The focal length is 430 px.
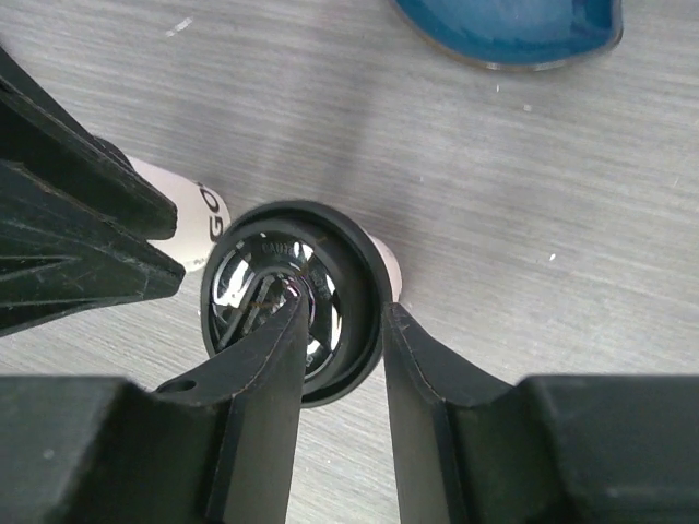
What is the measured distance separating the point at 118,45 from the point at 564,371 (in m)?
0.40

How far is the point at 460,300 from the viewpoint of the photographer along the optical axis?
27.2 centimetres

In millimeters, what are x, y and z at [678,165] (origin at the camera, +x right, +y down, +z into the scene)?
(183, -54, 236)

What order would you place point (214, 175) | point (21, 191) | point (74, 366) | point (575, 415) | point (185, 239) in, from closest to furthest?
point (575, 415) → point (21, 191) → point (185, 239) → point (214, 175) → point (74, 366)

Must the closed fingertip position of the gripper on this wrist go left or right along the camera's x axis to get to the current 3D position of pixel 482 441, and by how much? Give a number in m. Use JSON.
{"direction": "right", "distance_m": 0.017}

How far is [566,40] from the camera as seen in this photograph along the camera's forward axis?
0.23 meters

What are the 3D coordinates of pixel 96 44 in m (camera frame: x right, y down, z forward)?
(-0.203, -0.174, 0.338)

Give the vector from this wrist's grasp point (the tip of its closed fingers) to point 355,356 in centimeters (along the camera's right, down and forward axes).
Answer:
(0.4, 1.9, 1.8)

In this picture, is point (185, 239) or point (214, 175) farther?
point (214, 175)

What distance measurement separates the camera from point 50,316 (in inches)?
4.88

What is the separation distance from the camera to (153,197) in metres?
0.15

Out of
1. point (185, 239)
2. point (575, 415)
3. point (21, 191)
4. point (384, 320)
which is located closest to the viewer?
point (575, 415)

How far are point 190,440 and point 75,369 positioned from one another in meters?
0.39

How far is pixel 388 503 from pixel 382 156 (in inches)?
9.27

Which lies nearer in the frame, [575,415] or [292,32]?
[575,415]

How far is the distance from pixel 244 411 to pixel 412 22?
0.798 feet

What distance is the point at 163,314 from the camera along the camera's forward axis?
333mm

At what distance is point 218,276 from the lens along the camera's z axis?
0.18m

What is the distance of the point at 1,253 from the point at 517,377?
0.850 feet

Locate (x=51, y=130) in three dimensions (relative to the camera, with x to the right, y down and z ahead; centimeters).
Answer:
(-8.2, -3.6, 11.5)

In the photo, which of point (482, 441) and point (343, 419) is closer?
point (482, 441)

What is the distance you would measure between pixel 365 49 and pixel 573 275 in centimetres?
19.5

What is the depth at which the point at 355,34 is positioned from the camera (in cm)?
28.1

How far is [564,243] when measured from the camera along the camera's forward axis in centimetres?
25.4

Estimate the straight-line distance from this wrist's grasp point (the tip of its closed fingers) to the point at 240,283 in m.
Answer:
0.05

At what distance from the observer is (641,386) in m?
0.04

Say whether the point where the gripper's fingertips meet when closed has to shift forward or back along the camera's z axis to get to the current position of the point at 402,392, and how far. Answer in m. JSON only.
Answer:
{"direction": "back", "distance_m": 0.063}
